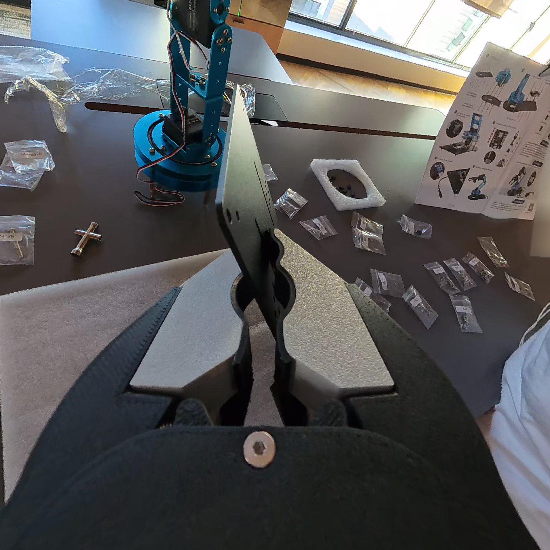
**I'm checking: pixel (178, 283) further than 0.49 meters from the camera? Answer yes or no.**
no

